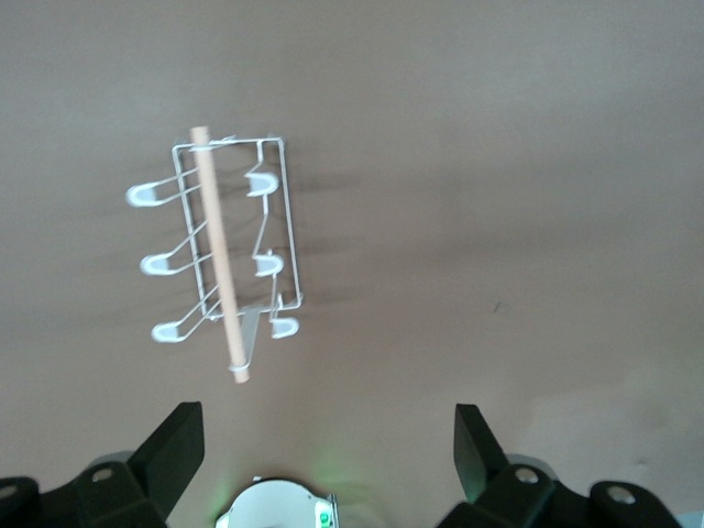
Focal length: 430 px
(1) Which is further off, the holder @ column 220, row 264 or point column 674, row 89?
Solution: Point column 674, row 89 is the farther one.
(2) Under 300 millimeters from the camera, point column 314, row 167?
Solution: nope
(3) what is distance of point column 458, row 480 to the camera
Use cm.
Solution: It's about 74.1 centimeters away.
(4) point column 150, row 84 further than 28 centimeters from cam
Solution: yep
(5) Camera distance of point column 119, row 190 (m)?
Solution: 0.532 meters, roughly.
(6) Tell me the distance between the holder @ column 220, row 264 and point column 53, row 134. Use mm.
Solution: approx 301 millimeters
